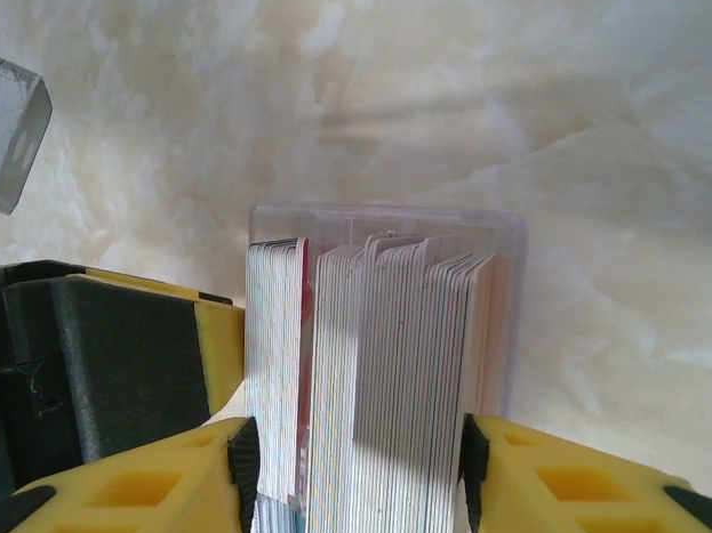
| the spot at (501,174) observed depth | 16.1 cm |
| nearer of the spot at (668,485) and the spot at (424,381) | The spot at (668,485) |
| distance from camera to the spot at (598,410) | 14.9 cm |
